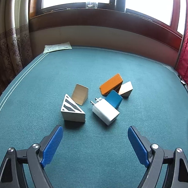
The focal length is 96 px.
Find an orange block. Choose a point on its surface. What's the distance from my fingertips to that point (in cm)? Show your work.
Where the fingertips would meet: pixel (94, 125), depth ≈ 13.1 cm
Orange block: pixel (110, 85), depth ≈ 21.6 cm
Ahead = object depth - fingertip depth = 21.6 - 13.1 = 8.5 cm
Right of the fingertips ≈ 3.7 cm
Down from the fingertips ≈ -6.8 cm
Straight-line distance = √(ahead² + right² + down²) = √(8.5² + 3.7² + (-6.8)²) = 11.5 cm
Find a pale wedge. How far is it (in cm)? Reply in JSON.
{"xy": [125, 89], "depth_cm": 22.1}
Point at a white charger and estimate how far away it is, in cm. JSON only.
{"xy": [105, 112], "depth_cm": 16.7}
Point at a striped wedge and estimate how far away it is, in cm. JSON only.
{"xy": [72, 109], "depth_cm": 15.4}
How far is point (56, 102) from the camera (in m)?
0.198
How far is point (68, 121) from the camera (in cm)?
17.1
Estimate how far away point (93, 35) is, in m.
0.459
